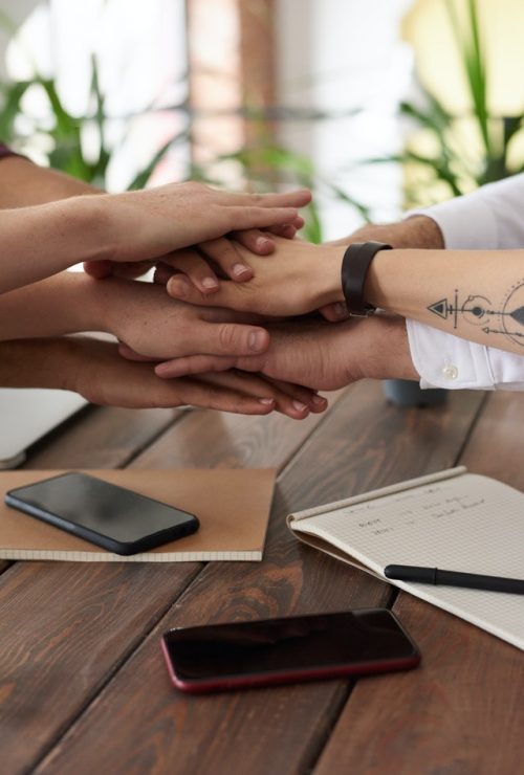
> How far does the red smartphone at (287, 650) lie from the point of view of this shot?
Seen from the camera, the red smartphone at (287, 650) lies at a depth of 35.3 in.
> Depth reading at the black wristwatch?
In camera coordinates, the black wristwatch has a depth of 44.7 in.
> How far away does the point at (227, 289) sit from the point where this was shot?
The point at (227, 289) sits 46.7 in from the camera.
